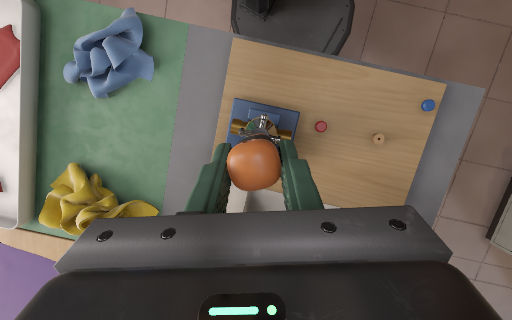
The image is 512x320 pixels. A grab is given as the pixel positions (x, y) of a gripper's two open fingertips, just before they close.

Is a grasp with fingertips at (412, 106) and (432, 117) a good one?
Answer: No

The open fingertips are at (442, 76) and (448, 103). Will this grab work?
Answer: No

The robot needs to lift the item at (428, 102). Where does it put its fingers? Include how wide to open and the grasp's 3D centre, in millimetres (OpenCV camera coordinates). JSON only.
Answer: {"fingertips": [[425, 91], [430, 118]], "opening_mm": 55, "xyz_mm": [349, -111, 456]}

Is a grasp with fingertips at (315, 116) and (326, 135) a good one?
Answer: Yes

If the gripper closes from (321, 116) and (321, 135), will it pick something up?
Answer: Yes

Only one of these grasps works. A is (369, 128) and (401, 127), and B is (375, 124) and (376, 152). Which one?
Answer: B

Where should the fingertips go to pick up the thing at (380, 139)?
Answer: [[372, 149], [378, 128]]

